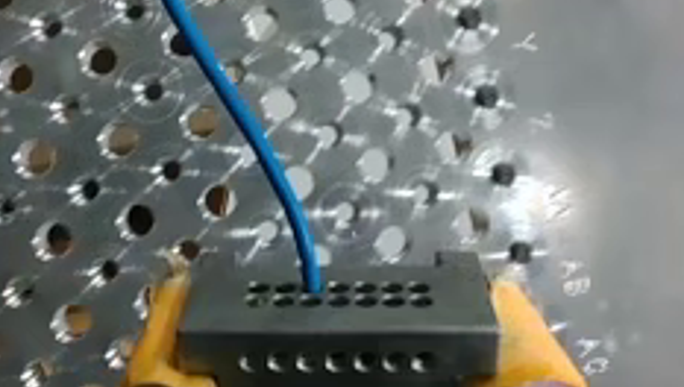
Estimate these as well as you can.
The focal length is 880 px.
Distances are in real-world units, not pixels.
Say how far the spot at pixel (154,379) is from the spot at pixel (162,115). I'd say 11.4 cm.
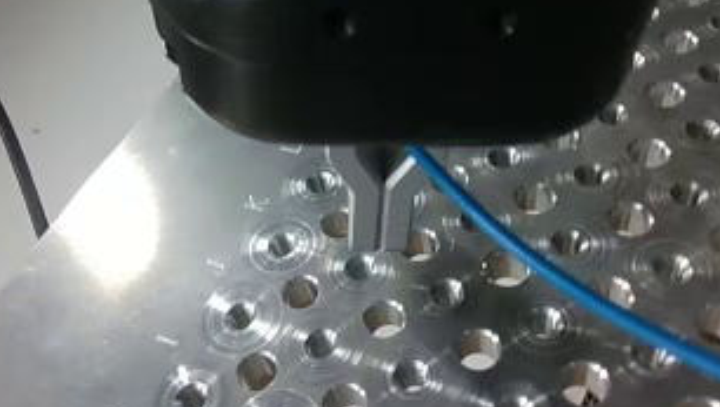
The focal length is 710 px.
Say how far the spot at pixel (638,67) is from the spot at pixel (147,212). I'd say 13.0 cm.
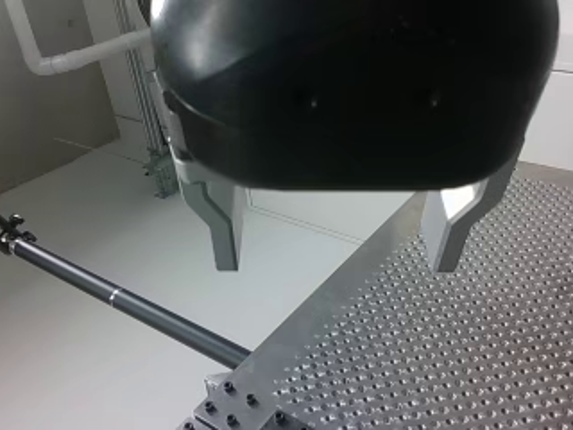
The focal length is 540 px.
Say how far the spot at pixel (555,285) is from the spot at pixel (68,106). I'd say 235.4 cm.
